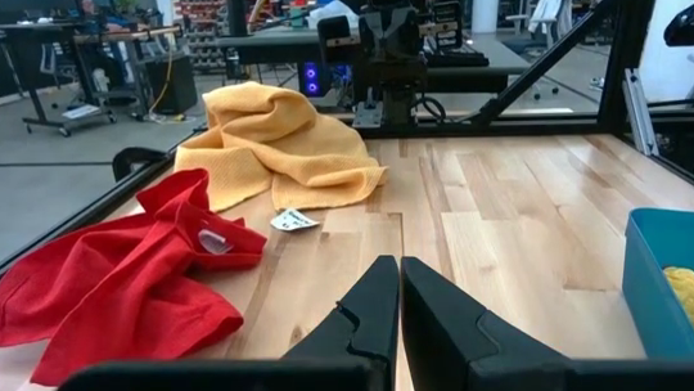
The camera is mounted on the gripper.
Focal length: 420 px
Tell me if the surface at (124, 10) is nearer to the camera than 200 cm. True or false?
False
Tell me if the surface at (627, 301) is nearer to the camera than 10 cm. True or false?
False
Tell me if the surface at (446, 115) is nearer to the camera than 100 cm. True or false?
True
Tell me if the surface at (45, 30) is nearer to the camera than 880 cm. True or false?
True
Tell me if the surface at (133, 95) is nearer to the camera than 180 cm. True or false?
False
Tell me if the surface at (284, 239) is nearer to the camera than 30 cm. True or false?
False
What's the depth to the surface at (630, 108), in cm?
65
